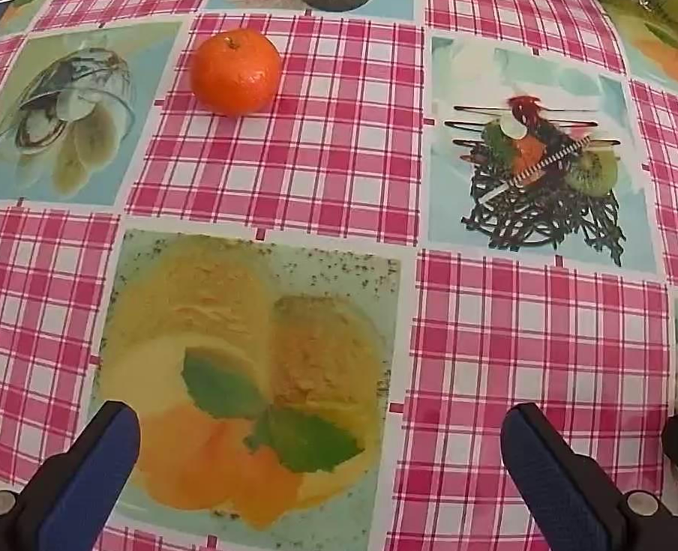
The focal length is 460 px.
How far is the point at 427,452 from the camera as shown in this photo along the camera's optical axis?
0.154 meters

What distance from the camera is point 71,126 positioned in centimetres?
19.6

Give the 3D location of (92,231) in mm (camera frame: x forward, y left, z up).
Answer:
(177, 105, 19)

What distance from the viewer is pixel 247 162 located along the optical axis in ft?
0.622

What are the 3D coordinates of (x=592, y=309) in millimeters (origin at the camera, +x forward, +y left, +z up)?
(171, -106, -14)

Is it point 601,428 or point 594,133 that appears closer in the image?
point 601,428

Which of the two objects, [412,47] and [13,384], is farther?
[412,47]

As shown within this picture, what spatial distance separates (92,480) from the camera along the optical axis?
79 mm

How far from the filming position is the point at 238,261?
175 mm

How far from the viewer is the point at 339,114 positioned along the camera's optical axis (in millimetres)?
197

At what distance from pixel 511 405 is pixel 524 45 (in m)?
0.185

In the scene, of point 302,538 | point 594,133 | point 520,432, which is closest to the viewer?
point 520,432

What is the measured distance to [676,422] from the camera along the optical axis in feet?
0.469

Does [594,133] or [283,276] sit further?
[594,133]

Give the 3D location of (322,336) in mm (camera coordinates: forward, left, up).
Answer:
(167, 6, -22)

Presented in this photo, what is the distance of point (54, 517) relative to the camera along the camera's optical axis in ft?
0.202

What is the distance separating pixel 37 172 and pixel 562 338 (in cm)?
24.9

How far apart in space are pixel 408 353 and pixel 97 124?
18.0cm

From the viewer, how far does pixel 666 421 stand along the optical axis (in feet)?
0.513

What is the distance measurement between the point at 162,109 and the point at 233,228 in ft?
0.252

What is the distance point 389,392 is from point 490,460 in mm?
47

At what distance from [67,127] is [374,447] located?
8.15 inches

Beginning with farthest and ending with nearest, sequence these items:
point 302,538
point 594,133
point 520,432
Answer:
point 594,133 → point 302,538 → point 520,432
